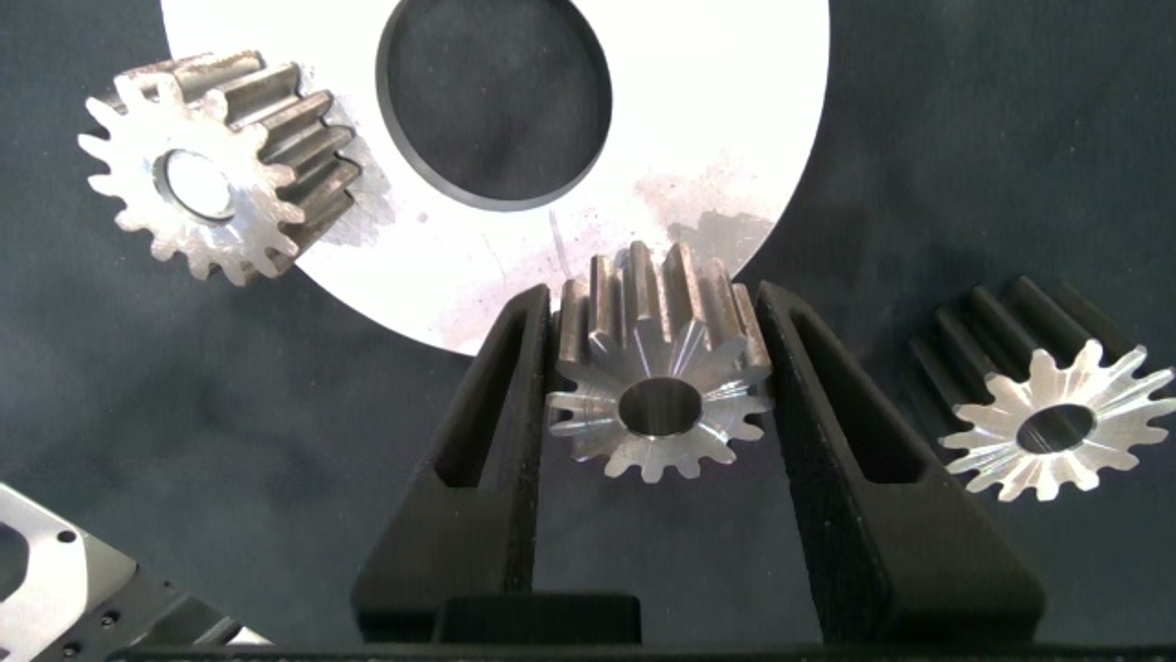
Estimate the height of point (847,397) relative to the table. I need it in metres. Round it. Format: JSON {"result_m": 0.07}
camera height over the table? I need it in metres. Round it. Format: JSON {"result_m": 0.14}
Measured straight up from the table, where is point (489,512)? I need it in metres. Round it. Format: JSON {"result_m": 0.09}
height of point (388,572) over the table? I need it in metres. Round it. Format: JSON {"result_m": 0.10}
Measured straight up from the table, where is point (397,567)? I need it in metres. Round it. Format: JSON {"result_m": 0.10}
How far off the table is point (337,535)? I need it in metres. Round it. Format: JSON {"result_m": 0.00}
